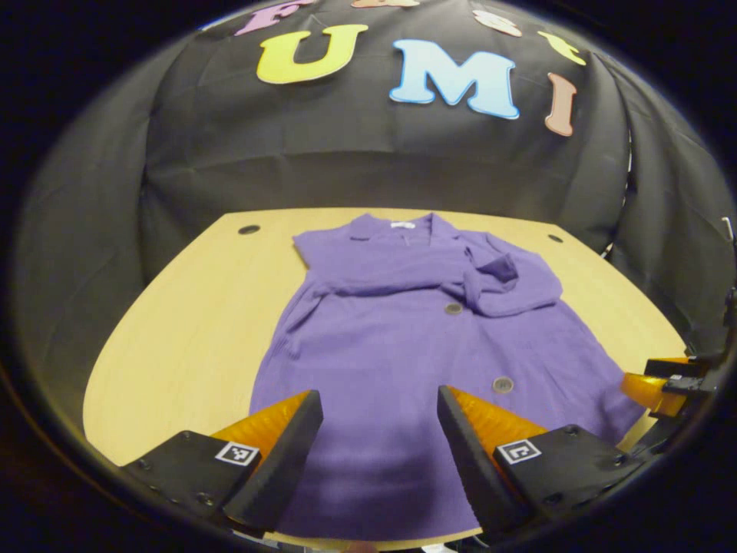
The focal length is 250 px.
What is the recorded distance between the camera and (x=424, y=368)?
0.247 m

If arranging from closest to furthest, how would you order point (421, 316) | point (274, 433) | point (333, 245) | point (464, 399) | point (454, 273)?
point (274, 433) → point (464, 399) → point (421, 316) → point (454, 273) → point (333, 245)

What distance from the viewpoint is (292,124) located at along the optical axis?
1.928ft

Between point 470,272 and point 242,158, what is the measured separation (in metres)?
0.778

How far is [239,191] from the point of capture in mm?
714

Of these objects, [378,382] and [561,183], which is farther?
[561,183]

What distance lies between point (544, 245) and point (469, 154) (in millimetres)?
383

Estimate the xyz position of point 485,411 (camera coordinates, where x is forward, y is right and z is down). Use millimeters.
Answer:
(97, 59, 78)

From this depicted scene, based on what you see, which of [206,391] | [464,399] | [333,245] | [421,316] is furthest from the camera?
[333,245]

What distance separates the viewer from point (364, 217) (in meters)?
0.590

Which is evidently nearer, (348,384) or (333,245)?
(348,384)

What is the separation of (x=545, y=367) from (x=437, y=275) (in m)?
0.218

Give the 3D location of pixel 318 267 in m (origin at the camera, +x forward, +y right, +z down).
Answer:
(0.390, -0.080, -0.016)

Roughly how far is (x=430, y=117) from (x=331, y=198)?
0.424 metres

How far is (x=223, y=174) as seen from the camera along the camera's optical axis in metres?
0.671

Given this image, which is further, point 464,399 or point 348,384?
point 348,384

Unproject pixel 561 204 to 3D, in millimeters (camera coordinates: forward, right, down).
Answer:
(685, 731, -320)

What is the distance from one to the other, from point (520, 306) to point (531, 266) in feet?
0.435

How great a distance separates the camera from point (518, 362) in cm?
23.7

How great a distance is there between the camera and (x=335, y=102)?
546 mm

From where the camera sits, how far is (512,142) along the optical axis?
22.61 inches

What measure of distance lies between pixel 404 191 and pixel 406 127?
0.234 meters

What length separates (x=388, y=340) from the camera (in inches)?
11.18
